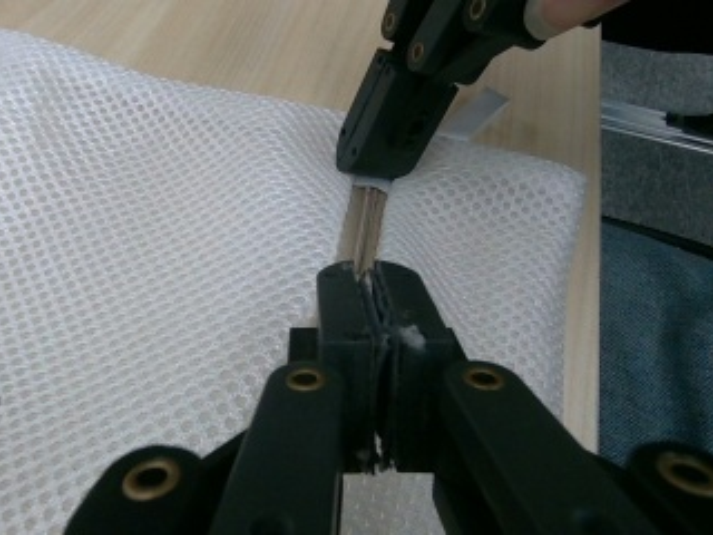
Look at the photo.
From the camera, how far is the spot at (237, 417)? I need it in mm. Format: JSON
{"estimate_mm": 127}
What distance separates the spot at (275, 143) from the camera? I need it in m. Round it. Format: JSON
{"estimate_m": 0.17}
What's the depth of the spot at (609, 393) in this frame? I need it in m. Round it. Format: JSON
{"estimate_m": 0.22}
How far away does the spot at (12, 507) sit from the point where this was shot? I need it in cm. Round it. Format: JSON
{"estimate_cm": 11}
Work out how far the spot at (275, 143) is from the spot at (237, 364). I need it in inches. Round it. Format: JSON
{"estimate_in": 3}
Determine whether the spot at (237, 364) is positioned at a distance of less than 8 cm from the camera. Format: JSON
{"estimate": false}
